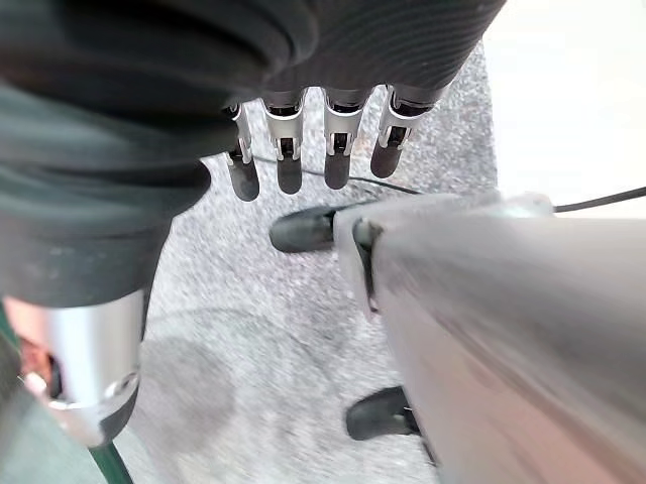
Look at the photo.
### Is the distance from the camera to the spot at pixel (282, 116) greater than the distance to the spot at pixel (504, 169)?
No

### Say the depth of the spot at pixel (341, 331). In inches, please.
22.0 inches

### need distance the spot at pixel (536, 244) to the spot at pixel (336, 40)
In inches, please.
4.3 inches

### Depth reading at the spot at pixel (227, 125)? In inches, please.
2.5 inches

